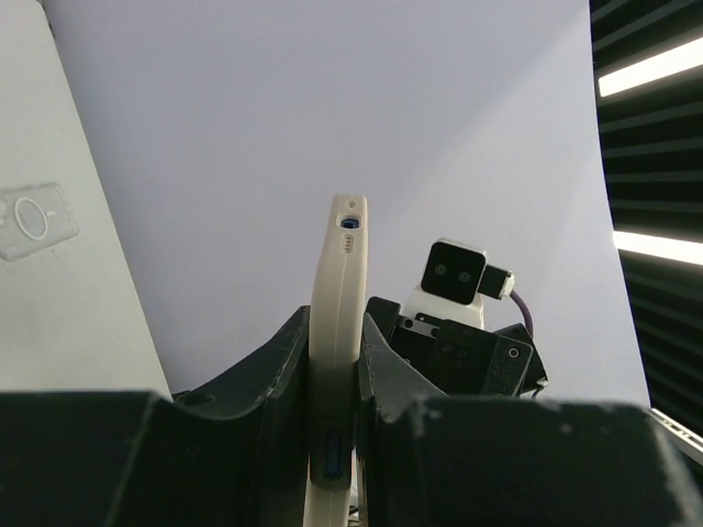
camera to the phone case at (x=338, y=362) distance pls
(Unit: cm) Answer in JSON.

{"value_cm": 10.2}

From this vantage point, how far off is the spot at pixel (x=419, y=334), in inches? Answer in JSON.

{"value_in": 12.1}

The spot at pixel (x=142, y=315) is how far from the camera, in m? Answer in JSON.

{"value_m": 0.752}

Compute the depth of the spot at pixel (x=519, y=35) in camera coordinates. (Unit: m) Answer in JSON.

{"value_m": 0.799}

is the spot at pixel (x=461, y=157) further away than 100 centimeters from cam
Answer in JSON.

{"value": false}

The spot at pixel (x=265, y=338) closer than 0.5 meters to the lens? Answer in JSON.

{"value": false}

